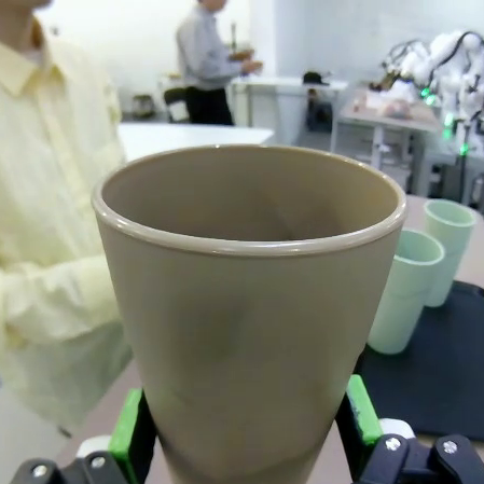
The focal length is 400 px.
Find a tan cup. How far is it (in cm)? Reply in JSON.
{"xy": [250, 252], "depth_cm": 7.1}
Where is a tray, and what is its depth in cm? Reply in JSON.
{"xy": [454, 382], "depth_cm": 45.3}
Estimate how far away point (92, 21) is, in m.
4.67
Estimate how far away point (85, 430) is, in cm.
43.7
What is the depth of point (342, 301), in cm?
8.2
